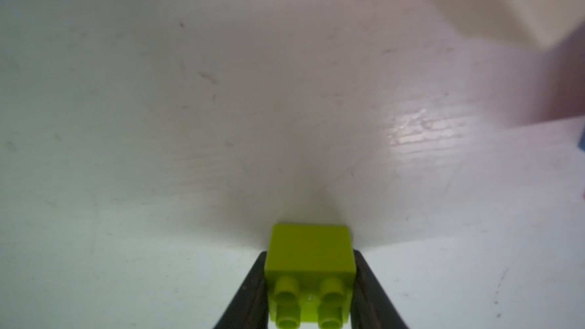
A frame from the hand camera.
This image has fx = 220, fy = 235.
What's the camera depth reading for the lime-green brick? around 8.0 centimetres
